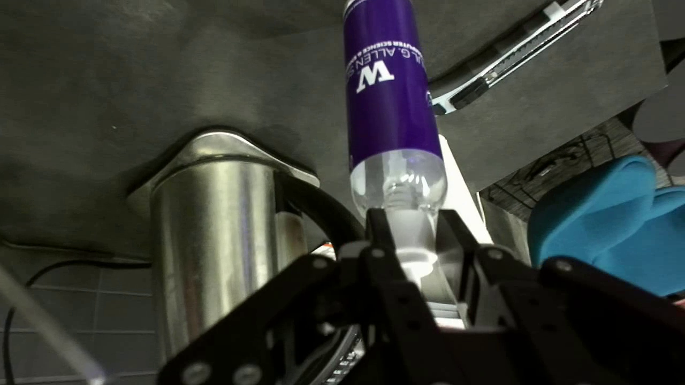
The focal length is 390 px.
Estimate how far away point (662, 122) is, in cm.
149.1
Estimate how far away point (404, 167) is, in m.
0.17
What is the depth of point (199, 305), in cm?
31.8
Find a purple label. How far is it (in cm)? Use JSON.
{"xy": [391, 119], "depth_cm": 18.5}
